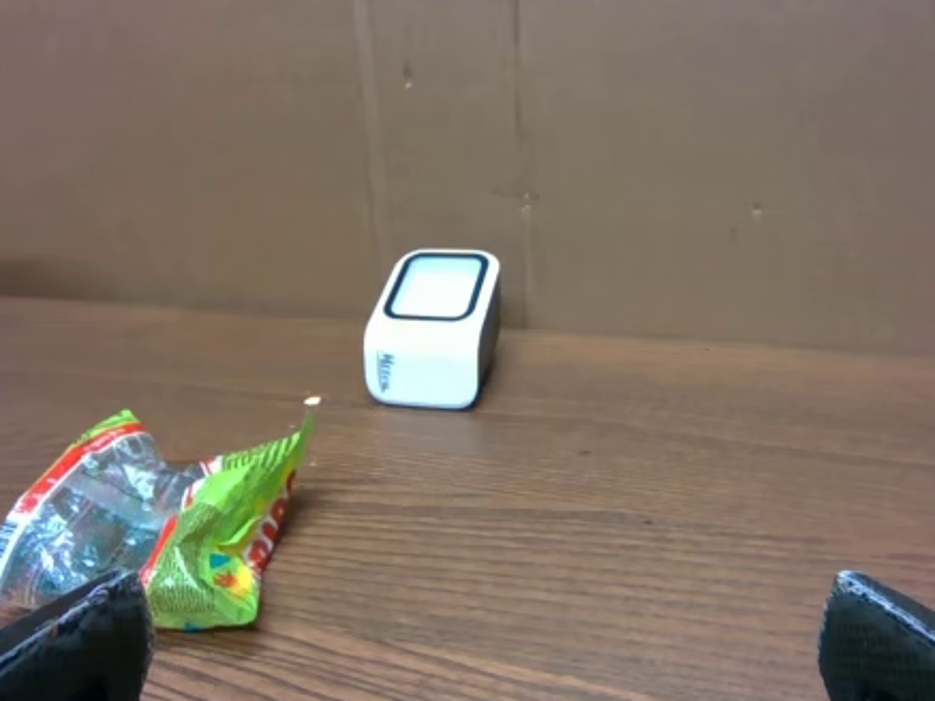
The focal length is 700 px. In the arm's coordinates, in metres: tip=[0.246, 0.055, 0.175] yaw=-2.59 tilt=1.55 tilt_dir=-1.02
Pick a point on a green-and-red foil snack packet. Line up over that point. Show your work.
Green-and-red foil snack packet: at (129, 513)
Where the gripper would land: below the image
Offset right in the image ≈ -0.197 m
Offset up in the image ≈ 0.225 m
Image right, in the arm's axes = (cos(yaw), sin(yaw)) = (cos(-2.59), sin(-2.59)) = (-0.852, -0.524)
Image up, in the arm's axes = (-sin(yaw), cos(yaw)) = (0.524, -0.852)
Move = offset right * image right + offset up * image up = -0.197 * (-0.852, -0.524) + 0.225 * (0.524, -0.852) = (0.286, -0.088) m
Goal = tip + move = (0.246, 0.055) + (0.286, -0.088) = (0.532, -0.033) m
Distance to move = sqrt(0.286^2 + (-0.088)^2) = 0.299 m
Lined up to begin with (within 0.02 m)? 0.299 >= 0.02, so no
